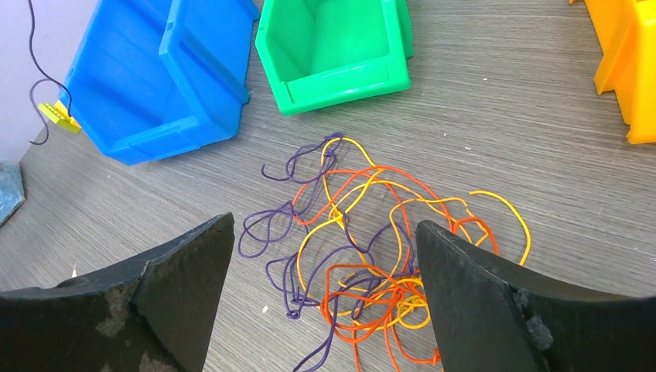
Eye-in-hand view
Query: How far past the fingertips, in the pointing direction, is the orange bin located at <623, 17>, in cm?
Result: 10.8 centimeters
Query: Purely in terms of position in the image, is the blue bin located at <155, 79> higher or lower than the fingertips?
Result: higher
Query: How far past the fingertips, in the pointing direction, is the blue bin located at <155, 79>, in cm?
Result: 30.0 centimeters
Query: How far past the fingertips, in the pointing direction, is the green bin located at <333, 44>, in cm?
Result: 26.2 centimeters
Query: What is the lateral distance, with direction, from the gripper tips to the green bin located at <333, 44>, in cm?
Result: 0.6 centimeters to the right
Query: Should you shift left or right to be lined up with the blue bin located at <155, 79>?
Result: left
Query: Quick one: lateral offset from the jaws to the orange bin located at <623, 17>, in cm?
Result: 16.5 centimeters to the right
